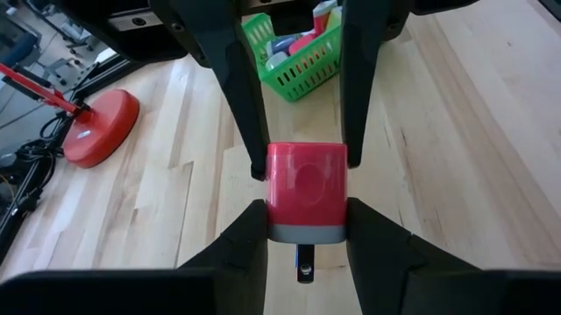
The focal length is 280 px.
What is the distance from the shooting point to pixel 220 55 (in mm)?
102

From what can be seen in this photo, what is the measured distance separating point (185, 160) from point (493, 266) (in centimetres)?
30.9

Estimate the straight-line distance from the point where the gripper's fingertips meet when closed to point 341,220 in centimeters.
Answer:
2.0

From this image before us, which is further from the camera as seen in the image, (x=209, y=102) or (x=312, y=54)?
(x=209, y=102)

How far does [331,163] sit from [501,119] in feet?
0.60

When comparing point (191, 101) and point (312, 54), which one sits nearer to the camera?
point (312, 54)

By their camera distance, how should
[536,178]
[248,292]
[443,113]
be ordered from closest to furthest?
[248,292]
[536,178]
[443,113]

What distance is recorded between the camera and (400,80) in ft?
0.85

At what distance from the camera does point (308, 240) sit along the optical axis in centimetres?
9.1

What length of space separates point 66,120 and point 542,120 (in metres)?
0.64

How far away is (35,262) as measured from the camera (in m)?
0.39

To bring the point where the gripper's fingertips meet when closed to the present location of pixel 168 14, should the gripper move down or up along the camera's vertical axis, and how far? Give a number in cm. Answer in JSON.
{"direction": "up", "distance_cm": 7.3}

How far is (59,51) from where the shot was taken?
3.91 metres

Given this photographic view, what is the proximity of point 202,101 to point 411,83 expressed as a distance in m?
0.27

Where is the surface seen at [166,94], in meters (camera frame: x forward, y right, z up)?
(0.455, -0.188, 0.105)

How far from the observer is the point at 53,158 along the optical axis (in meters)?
0.48

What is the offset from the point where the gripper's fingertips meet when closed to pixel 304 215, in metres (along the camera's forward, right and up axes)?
(-0.019, -0.003, 0.001)

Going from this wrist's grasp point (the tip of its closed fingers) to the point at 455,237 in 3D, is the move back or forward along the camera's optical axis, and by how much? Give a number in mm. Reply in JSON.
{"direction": "forward", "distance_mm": 70}

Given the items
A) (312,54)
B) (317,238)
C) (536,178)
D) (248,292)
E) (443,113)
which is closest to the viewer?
(248,292)

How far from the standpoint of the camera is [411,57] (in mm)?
267

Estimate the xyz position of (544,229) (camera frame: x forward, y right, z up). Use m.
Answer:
(0.162, 0.151, -0.040)

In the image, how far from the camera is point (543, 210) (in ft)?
0.54

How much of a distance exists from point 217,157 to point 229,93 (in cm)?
22.7

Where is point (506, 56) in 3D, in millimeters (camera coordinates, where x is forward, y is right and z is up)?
(224, 178, 83)

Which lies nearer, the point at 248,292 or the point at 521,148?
the point at 248,292

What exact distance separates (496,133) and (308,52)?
16.4cm

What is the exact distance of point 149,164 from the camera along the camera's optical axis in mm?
380
